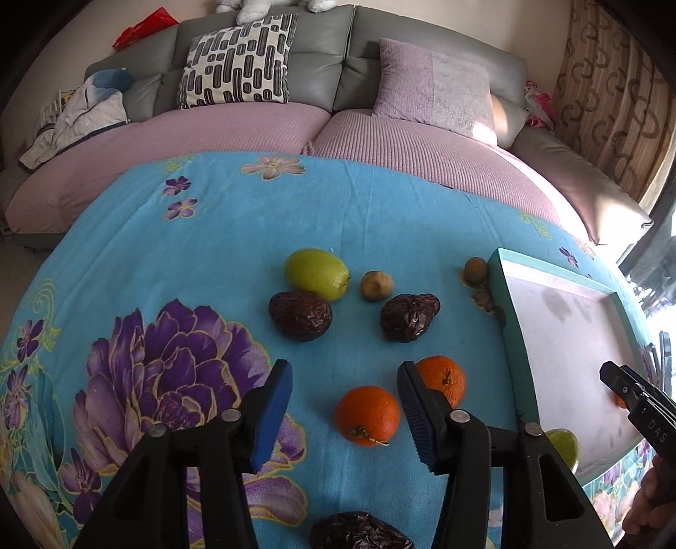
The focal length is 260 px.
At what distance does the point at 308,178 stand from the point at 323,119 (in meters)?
0.54

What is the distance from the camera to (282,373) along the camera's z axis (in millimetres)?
98

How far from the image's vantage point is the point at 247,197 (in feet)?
0.86

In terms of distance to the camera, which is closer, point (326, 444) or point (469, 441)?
point (469, 441)

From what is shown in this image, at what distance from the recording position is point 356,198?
0.943 ft

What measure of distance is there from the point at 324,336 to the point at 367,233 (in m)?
0.12

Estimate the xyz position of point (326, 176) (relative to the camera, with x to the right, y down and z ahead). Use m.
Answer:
(-0.021, -0.157, 0.311)

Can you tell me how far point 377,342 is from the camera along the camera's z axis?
7.05 inches

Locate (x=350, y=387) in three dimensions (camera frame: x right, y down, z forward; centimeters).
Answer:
(0.5, 5.6, 15.5)

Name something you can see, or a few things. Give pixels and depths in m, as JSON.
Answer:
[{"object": "blue floral cloth", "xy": [237, 237], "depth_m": 0.223}, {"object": "loose orange", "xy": [368, 415], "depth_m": 0.122}]

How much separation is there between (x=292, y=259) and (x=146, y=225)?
0.18m

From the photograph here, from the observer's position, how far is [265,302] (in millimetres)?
185

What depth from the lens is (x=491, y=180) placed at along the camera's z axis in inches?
16.50

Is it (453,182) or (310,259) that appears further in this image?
(453,182)

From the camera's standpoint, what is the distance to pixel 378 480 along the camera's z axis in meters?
0.12

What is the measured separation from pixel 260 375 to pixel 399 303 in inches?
4.00

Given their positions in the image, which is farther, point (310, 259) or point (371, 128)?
point (371, 128)

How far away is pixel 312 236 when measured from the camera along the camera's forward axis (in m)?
0.24
